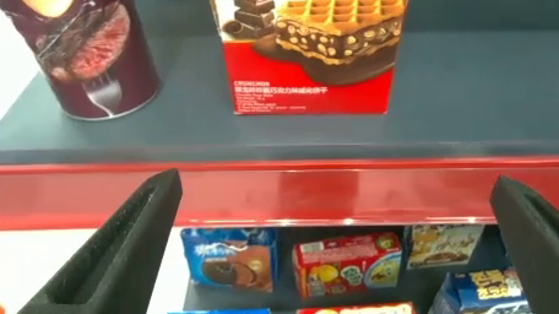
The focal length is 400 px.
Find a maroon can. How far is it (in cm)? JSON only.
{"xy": [76, 21], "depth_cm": 21.3}
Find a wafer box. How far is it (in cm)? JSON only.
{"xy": [310, 34], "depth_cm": 21.4}
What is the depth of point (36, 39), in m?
0.219
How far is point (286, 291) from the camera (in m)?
0.599
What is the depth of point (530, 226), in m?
0.105
